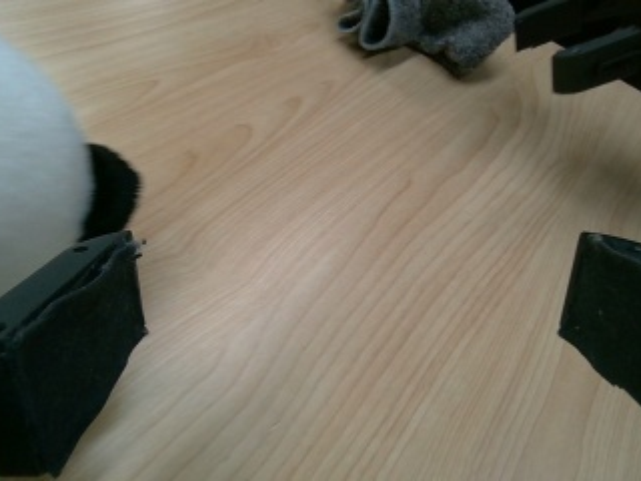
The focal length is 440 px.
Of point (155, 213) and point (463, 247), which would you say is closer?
point (155, 213)

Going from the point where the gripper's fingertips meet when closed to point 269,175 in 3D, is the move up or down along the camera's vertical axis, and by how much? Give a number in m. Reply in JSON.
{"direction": "up", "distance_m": 0.043}

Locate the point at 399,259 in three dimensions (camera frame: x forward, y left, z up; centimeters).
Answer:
(23.0, -4.1, -1.0)

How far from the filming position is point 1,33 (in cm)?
25.5

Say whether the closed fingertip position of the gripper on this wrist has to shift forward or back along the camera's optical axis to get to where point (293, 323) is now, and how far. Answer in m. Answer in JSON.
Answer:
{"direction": "forward", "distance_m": 0.078}

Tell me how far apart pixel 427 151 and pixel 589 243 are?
0.225 meters

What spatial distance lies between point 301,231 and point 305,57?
0.560 ft

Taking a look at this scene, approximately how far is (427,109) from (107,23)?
235mm

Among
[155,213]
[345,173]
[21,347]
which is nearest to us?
[21,347]

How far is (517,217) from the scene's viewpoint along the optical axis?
27.8cm

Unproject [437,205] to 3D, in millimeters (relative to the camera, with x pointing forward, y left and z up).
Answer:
(265, -71, 21)

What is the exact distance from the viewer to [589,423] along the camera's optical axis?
0.661 feet

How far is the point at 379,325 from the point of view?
0.202 metres

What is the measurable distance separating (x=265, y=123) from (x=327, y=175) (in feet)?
0.175

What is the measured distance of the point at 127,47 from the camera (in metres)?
0.279

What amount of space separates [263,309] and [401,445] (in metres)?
0.079

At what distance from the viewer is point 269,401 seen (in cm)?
16.8

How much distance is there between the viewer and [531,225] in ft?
0.908

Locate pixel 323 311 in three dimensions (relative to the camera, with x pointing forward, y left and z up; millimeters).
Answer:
(198, -1, -32)

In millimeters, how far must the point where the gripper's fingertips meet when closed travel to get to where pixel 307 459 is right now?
88

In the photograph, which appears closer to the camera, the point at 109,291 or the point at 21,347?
the point at 21,347

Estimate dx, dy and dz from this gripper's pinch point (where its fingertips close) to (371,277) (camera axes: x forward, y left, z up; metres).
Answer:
(0.105, -0.019, -0.012)

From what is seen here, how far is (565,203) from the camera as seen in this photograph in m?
0.300

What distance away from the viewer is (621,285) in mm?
74

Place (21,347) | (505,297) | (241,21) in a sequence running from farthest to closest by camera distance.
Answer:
(241,21)
(505,297)
(21,347)

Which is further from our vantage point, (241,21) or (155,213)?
(241,21)

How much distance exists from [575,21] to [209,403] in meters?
0.308
